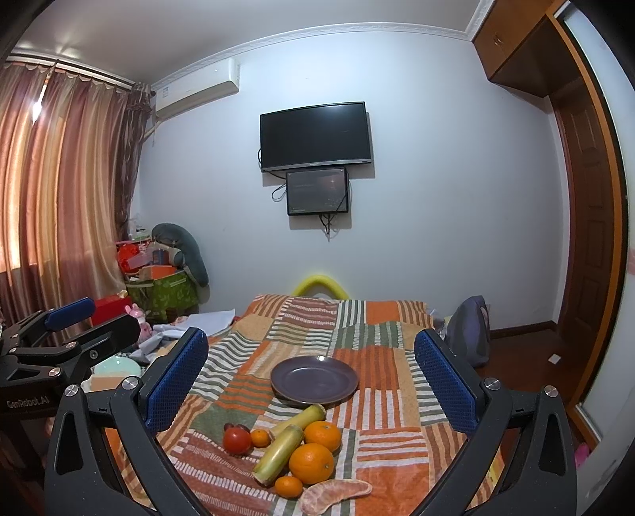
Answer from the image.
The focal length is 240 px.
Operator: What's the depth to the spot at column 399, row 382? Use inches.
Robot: 18.8in
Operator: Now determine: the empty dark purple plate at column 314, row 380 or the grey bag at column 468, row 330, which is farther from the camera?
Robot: the grey bag
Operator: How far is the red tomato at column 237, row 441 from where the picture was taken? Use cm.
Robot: 29.7cm
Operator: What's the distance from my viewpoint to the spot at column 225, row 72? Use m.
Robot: 1.386m
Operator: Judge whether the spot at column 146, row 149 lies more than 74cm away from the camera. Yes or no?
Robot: yes
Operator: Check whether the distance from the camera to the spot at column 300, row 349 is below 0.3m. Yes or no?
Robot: no
